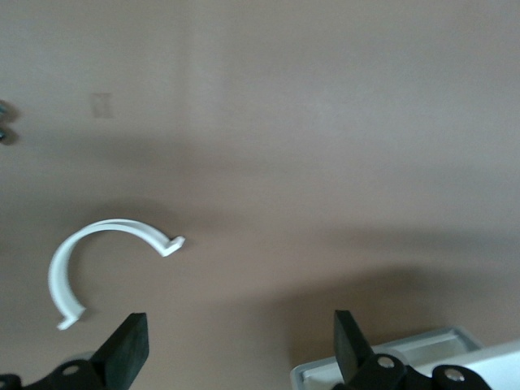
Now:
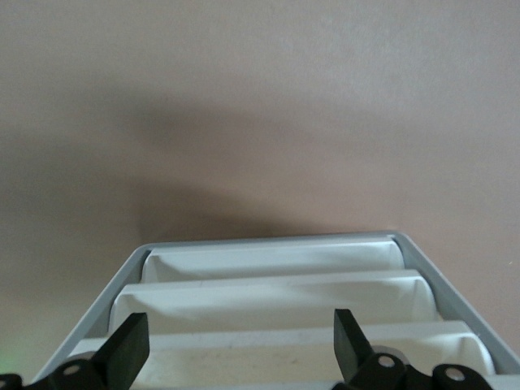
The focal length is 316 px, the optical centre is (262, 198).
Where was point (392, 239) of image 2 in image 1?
[454, 333]
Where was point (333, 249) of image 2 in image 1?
[420, 348]
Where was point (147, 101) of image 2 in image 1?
[297, 282]
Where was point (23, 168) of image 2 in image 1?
[217, 335]
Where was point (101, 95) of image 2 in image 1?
[269, 283]
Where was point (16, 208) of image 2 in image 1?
[209, 361]
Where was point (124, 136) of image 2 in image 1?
[283, 304]
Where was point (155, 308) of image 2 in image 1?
out of view
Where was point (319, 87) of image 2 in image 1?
[397, 255]
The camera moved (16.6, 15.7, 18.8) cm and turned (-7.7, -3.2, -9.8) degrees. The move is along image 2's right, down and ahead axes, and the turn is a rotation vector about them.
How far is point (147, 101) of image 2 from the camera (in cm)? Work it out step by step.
Match in image 1: (297, 282)
Lens distortion: small
Corrected for the turn = (297, 282) rotated by (7.7, 3.2, 9.8) degrees = (303, 244)
Parallax in x = 303 − 147 = 156 px
Pixels from centre = 303 − 262 = 41 px
Depth = (focal length × move right − pixels from centre × move ahead) / parallax = (316 × 16.6 − 41 × 18.8) / 156 = (5245.6 − 770.8) / 156 = 4474.8 / 156 = 28.7 cm
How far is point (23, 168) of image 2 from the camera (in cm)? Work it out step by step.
Match in image 1: (217, 335)
Lens distortion: small
Corrected for the turn = (217, 335) rotated by (7.7, 3.2, 9.8) degrees = (219, 279)
Parallax in x = 219 − 23 = 196 px
Pixels from centre = 219 − 262 = -43 px
Depth = (focal length × move right − pixels from centre × move ahead) / parallax = (316 × 16.6 − (-43) × 18.8) / 196 = (5245.6 − (-808.4)) / 196 = 6054 / 196 = 30.9 cm
